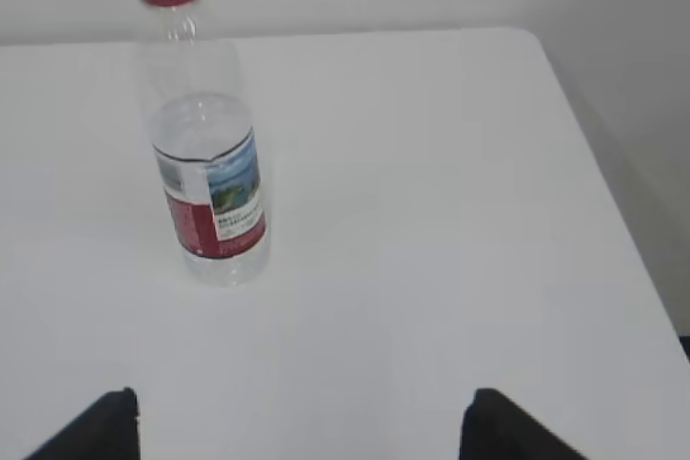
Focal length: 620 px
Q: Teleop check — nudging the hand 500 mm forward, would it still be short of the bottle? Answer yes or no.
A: No.
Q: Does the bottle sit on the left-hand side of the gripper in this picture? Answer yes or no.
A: Yes.
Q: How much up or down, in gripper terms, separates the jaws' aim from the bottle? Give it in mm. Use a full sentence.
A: The gripper-frame vertical offset from the gripper line to the bottle comes out to 12 mm up.
